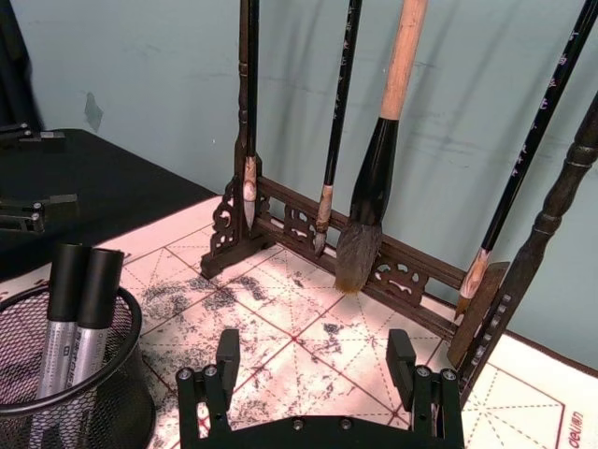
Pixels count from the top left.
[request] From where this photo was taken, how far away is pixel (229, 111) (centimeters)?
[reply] 48.8 cm.
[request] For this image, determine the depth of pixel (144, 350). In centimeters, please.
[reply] 30.3 cm.
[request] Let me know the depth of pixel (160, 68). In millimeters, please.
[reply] 537 mm.
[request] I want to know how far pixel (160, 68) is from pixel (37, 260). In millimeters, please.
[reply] 315 mm.
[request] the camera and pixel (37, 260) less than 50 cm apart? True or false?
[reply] True.
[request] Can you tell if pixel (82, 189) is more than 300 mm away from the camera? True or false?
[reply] True.
